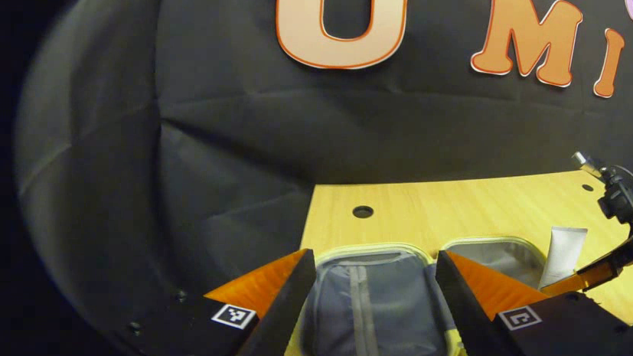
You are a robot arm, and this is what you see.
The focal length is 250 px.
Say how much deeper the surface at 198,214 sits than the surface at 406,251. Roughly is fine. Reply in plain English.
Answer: About 277 mm.
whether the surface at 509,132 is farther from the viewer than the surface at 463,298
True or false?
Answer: True.
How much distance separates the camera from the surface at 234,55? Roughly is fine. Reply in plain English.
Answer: The depth is 455 mm.
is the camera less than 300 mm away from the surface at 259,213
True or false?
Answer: False.
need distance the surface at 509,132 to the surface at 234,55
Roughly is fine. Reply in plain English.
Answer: About 680 mm.
